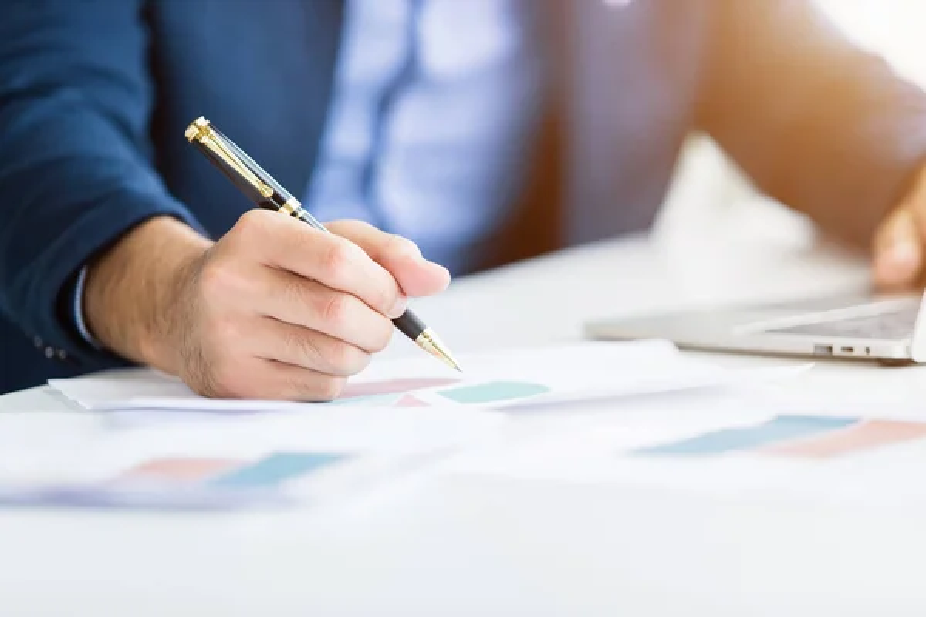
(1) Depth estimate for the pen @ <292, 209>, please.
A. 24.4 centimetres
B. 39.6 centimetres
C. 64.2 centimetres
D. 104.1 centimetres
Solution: C
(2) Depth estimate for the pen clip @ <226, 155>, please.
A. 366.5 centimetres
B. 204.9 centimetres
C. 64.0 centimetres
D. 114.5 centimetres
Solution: C
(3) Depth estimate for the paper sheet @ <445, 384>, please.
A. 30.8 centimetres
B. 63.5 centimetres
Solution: B
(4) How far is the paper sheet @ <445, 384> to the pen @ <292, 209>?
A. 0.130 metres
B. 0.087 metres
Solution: B
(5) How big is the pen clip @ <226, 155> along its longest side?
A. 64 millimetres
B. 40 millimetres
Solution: B
